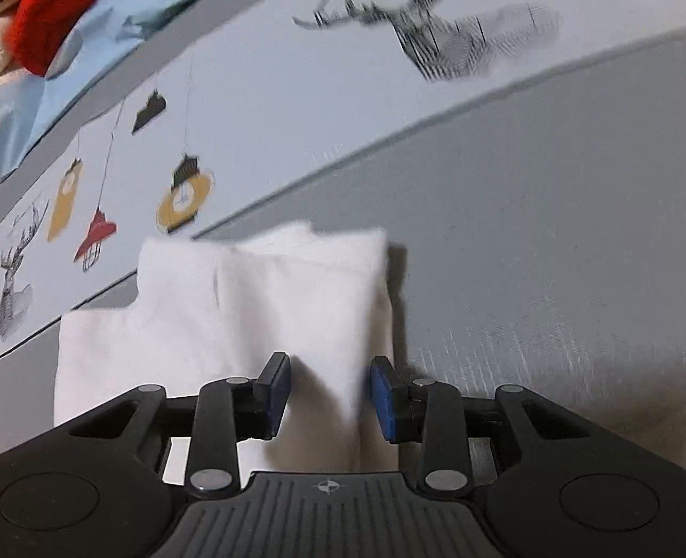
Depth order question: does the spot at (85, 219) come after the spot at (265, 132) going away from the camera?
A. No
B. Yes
B
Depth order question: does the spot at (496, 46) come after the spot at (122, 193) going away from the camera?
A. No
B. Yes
A
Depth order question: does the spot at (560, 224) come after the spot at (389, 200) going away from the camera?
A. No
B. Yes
A
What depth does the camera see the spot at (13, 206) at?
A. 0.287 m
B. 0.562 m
B
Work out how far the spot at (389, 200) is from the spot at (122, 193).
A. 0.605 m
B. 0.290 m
B
